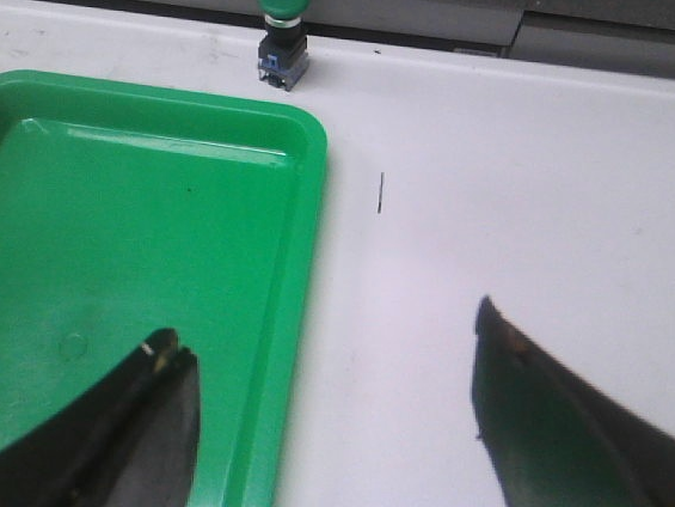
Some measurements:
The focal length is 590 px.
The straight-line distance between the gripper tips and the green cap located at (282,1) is 15 in.
